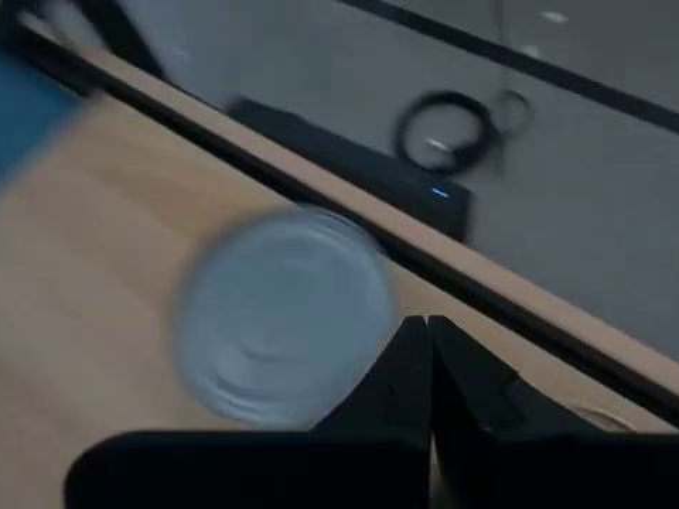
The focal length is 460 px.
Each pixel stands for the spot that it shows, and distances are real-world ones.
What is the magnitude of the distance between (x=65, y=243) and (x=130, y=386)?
9.0 centimetres

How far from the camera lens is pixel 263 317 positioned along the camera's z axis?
6.82 inches

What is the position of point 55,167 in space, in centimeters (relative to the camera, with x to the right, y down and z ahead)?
(-16.1, -5.0, 27.5)

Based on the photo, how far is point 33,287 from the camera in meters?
0.240

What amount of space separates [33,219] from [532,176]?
1.123 metres

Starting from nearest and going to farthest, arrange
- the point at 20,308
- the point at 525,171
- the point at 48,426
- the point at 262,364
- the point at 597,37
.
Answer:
the point at 262,364, the point at 48,426, the point at 20,308, the point at 525,171, the point at 597,37

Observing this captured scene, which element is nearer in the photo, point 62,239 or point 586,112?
point 62,239

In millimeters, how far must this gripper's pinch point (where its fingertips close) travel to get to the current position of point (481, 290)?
122

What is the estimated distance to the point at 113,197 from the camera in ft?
0.840

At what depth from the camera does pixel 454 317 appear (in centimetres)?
19.1

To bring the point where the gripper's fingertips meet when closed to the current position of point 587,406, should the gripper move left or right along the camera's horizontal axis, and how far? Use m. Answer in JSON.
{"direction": "right", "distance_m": 0.077}

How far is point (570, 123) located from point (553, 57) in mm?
242

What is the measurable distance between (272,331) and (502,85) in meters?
1.317

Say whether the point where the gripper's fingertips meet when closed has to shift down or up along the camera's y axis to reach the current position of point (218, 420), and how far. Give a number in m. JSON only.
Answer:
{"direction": "down", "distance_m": 0.050}

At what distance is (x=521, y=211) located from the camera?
3.650ft

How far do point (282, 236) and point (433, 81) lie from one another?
128.2 cm

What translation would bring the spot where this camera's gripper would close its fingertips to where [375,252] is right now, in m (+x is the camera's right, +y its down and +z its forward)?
(-0.006, -0.020, 0.072)

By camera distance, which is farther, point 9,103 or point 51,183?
point 9,103

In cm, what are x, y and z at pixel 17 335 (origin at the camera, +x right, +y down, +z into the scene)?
(-15.2, 3.9, 22.9)

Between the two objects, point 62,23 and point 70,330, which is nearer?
point 70,330

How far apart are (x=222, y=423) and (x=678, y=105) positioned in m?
1.433

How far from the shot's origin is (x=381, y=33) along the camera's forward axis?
1444mm

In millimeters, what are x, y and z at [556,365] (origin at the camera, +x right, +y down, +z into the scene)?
(88, 45, 177)

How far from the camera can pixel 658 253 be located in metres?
1.004

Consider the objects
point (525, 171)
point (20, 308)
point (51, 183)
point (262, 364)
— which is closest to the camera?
point (262, 364)

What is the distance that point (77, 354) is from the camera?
0.720 feet

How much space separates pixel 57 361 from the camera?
22.0 centimetres
